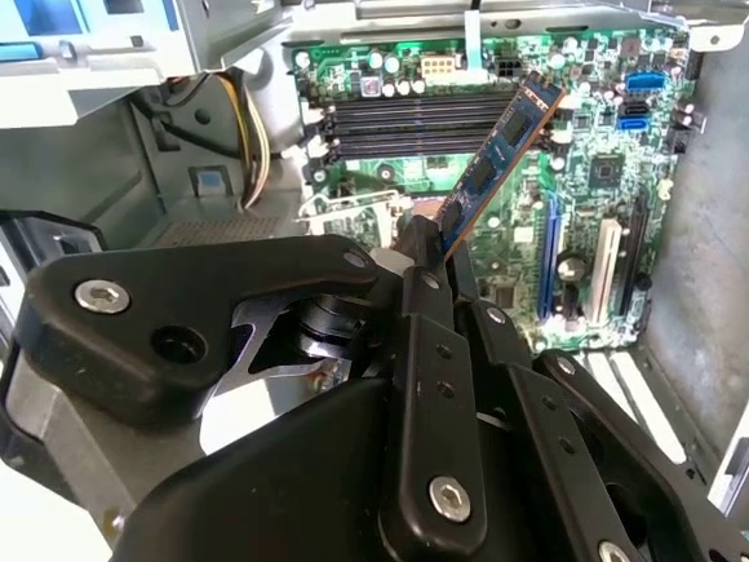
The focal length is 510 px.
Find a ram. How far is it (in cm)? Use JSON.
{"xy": [497, 164], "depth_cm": 13.4}
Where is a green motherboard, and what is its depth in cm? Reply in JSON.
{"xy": [581, 204], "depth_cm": 35.3}
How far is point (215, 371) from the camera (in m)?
0.07
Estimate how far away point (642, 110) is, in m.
0.31
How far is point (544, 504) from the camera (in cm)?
7.2
